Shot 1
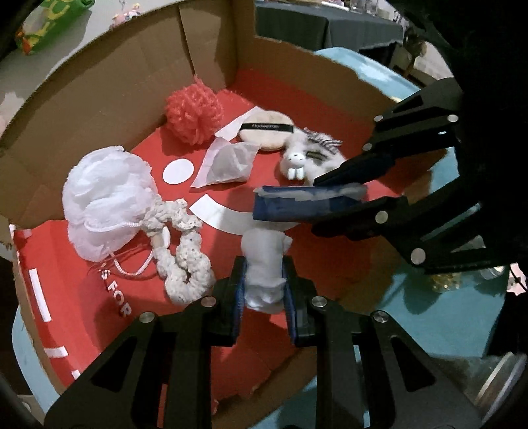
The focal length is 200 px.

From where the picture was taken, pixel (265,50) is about 7 inches away.
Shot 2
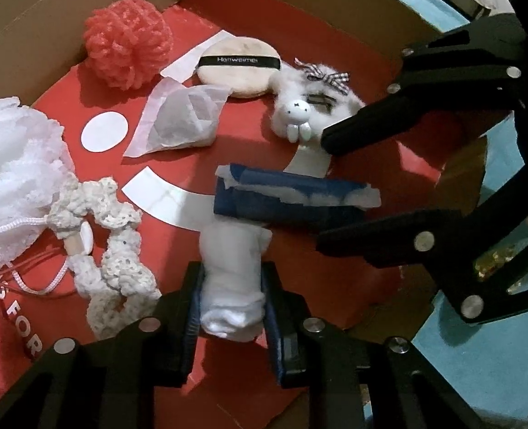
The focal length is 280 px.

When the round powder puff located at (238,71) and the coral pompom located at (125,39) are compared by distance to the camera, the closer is the coral pompom.
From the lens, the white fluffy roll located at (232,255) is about 4 inches away.
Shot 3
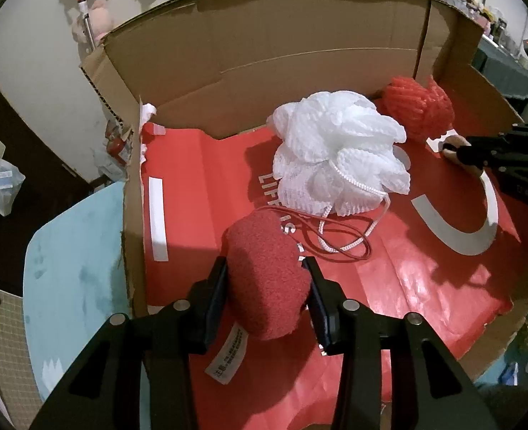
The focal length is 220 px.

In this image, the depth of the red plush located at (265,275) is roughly 4 inches.
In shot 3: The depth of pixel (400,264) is 5 inches.
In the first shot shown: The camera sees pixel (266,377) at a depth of 4 inches.
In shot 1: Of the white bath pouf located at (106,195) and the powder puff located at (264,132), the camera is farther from the powder puff.
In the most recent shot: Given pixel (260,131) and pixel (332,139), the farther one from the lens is pixel (260,131).
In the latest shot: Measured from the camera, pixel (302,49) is 5 inches away.
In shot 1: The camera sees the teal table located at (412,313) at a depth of 5 inches.
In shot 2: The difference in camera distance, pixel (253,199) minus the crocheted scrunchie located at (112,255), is 1 inch.
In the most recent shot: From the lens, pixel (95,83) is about 3 inches away.
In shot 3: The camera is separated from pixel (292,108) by 5 inches.
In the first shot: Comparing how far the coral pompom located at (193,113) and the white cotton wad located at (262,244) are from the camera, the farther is the coral pompom.
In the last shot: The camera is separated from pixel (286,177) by 5 inches.
